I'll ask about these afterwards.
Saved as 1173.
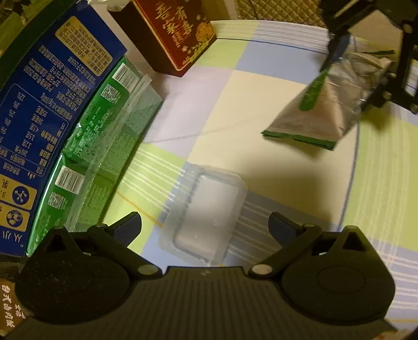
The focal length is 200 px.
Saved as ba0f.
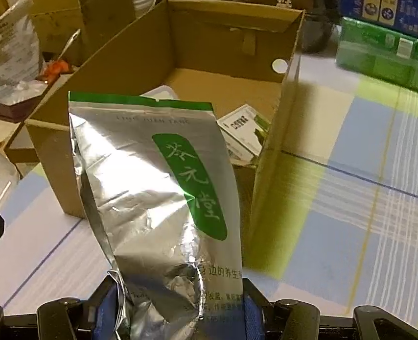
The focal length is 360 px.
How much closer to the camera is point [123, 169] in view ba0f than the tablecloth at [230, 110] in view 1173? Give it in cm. 9 centimeters
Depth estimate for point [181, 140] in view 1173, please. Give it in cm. 23 centimeters
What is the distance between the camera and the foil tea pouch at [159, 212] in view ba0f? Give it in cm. 12 centimeters
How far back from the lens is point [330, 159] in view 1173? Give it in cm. 16 centimeters
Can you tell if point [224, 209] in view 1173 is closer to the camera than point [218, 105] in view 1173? Yes
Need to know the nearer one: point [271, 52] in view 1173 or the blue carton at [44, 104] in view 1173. The blue carton at [44, 104] in view 1173
